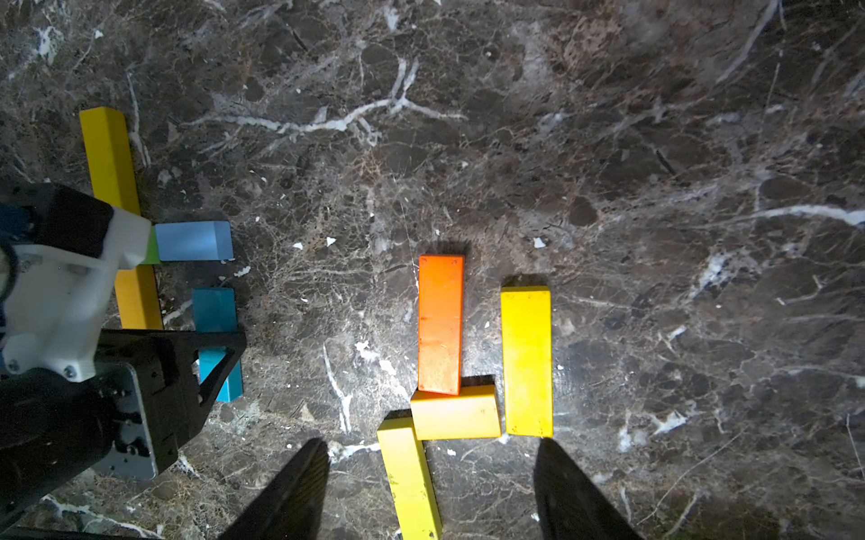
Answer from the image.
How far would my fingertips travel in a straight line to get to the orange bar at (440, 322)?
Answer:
About 110 millimeters.
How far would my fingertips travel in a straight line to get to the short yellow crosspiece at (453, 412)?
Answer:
About 121 millimeters.
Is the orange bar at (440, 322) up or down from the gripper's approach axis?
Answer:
Down.
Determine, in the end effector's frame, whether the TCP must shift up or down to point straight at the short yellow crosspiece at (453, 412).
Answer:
Down.
